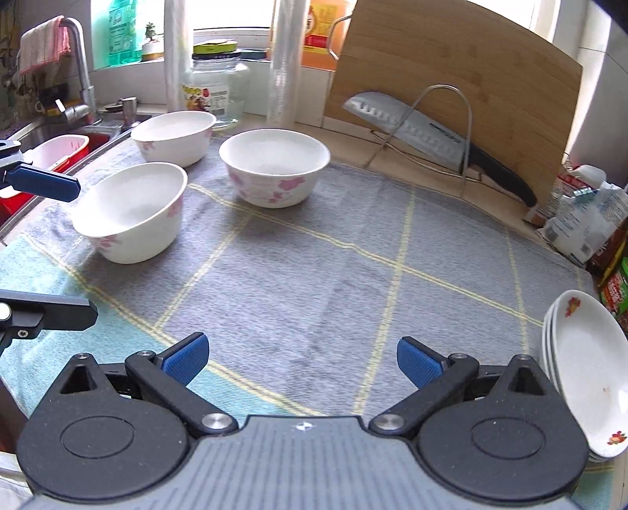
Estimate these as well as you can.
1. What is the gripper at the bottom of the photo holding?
The gripper is holding nothing; its blue-padded jaws are open and empty.
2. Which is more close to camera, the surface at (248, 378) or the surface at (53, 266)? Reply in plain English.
The surface at (248, 378), I think.
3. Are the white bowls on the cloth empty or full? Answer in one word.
Empty
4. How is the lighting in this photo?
The scene is brightly lit, with strong daylight coming through the windows at the back.
